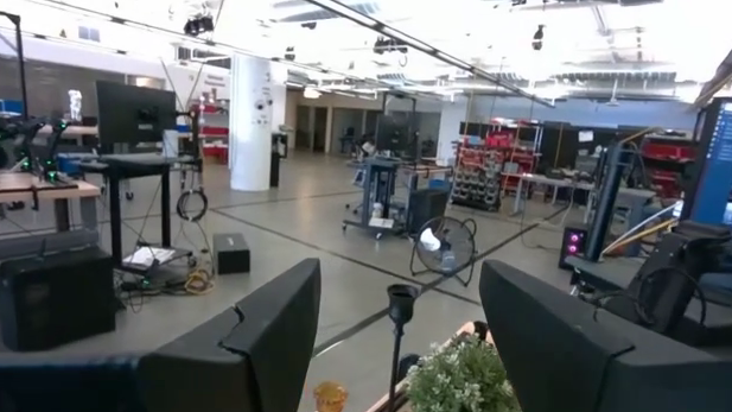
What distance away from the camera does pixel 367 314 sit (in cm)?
231.3

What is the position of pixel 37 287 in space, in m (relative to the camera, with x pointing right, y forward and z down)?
(-1.582, 1.832, 0.394)

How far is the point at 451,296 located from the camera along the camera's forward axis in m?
2.595

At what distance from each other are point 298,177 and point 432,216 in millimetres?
1988

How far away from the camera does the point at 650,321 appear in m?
0.634

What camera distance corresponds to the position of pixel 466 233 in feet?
11.955

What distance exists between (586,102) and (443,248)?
2.546 meters

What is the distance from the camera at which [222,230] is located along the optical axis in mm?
3309

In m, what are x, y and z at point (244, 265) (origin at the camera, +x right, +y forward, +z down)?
(-0.873, 2.769, 0.428)

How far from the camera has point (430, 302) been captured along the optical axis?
8.189 feet

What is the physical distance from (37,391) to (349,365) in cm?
200.8

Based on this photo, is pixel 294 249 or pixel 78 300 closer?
pixel 78 300

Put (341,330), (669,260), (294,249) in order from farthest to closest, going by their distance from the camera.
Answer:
(294,249), (341,330), (669,260)

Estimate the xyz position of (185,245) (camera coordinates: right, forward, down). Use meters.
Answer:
(-1.393, 2.958, 0.303)

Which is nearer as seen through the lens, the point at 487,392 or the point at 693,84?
the point at 487,392

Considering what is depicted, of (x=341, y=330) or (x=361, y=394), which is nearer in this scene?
(x=361, y=394)

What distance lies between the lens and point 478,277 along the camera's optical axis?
288.0 cm

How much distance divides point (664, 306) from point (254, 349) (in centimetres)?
77.7

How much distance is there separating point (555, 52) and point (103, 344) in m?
4.697

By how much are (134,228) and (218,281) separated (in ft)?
3.162

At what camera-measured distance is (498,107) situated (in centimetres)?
441.6

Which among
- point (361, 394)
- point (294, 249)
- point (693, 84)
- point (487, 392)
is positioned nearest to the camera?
point (487, 392)

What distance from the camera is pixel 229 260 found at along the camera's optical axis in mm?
2705
